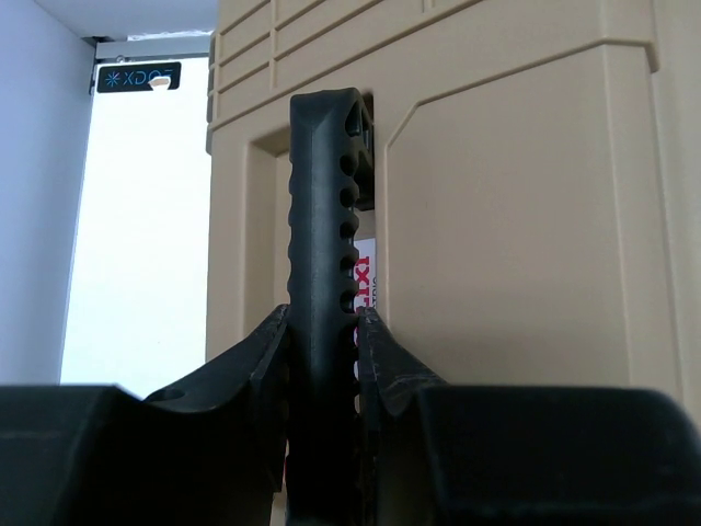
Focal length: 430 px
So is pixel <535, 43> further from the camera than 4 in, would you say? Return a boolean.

True

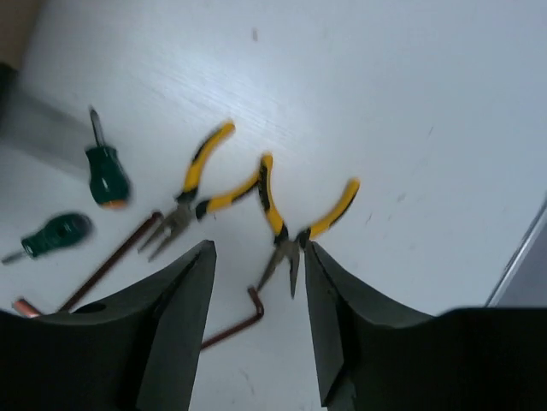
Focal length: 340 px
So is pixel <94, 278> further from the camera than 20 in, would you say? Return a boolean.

False

